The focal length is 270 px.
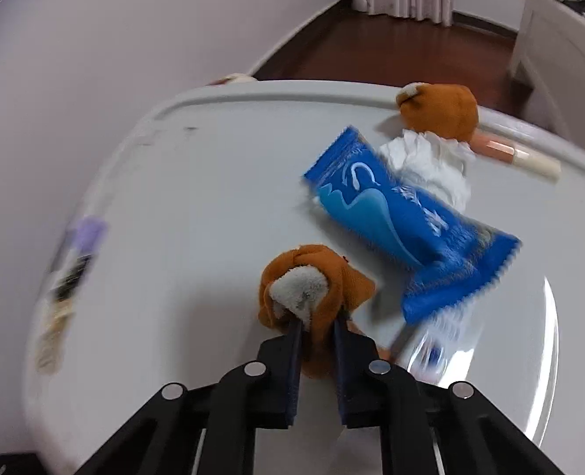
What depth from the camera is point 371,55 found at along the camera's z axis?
92.6cm

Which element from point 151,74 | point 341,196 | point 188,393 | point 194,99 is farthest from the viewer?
point 151,74

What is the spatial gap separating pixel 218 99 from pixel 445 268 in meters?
0.258

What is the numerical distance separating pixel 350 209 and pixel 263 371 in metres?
0.083

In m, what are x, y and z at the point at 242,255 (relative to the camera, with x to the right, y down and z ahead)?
(-0.030, 0.011, 0.162)

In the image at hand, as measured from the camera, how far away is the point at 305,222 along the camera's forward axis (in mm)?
162

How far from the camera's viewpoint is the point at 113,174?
23.7 centimetres

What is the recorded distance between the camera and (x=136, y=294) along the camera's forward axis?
16.8 cm

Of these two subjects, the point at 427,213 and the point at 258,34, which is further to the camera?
the point at 258,34

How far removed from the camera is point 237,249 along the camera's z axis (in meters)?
0.165

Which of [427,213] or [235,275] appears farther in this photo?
[235,275]

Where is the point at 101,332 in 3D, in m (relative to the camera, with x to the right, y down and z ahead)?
(-0.150, 0.070, 0.161)

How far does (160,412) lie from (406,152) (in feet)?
0.557

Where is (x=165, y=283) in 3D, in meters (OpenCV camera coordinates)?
(-0.086, 0.030, 0.166)

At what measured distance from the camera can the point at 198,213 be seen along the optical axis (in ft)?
0.610

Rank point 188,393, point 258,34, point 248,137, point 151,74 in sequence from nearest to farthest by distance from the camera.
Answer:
point 188,393 < point 248,137 < point 151,74 < point 258,34

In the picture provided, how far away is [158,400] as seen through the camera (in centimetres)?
6.3

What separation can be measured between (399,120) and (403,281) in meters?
0.128

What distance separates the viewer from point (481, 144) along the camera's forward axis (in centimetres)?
14.7

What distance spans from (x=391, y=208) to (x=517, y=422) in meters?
0.138

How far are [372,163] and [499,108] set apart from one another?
37.77 inches

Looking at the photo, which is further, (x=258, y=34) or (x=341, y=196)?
(x=258, y=34)

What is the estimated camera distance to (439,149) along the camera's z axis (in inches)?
5.36
